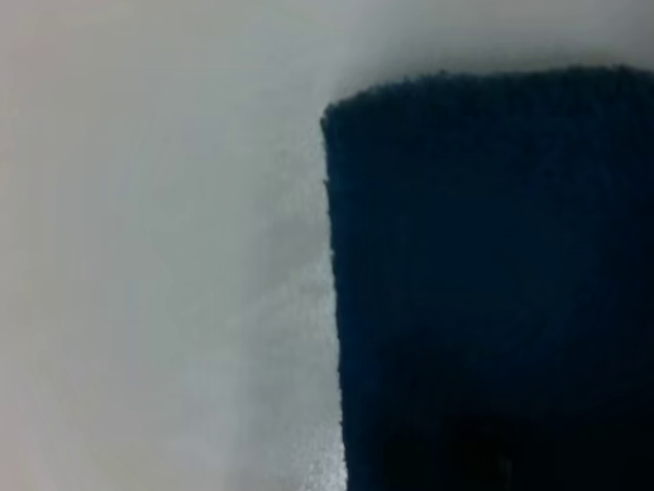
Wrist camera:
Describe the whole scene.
A dark blue piece of fuzzy-edged fabric lies on a plain, pale grey surface. The fabric fills much of the right side and gets almost black toward the bottom. The pale surface is slightly shiny in places, and the picture is rather blurry.
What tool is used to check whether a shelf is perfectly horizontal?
A spirit level
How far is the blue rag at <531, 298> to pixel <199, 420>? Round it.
roughly 6 cm
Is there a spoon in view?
No, there isn't.
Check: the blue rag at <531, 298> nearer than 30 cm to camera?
yes
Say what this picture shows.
It shows a dark blue, fuzzy-edged cloth on a smooth, pale grey surface.
